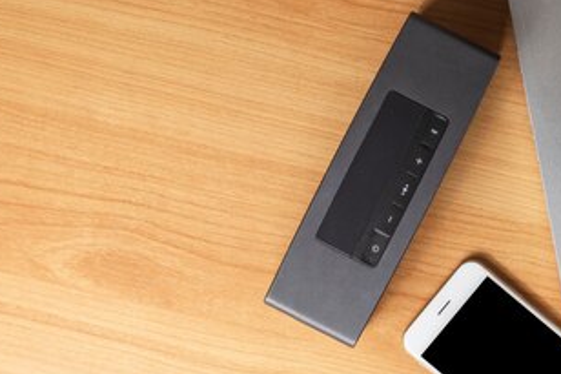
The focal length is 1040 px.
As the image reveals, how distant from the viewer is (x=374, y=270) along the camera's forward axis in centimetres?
67

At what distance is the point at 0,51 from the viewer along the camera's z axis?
743 millimetres

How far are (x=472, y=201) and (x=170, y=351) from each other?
0.76ft

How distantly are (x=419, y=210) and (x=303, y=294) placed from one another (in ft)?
0.30

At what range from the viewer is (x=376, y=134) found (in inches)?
26.2

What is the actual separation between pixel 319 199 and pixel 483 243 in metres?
0.12

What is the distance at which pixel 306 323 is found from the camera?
68 centimetres

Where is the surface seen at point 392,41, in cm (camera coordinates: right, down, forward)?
(8, -10, 71)

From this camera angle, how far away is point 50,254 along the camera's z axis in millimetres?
740

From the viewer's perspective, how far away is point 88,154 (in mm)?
736

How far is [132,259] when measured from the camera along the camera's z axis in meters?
0.73

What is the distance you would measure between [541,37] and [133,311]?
333mm

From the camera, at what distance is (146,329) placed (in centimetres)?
73

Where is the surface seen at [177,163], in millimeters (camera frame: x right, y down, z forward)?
(-70, -16, 728)

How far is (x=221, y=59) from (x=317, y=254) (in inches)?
6.1

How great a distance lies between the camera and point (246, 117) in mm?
720

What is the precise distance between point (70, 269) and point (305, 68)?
213mm

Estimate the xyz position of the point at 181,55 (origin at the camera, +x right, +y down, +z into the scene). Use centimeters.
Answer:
(-7, -9, 72)
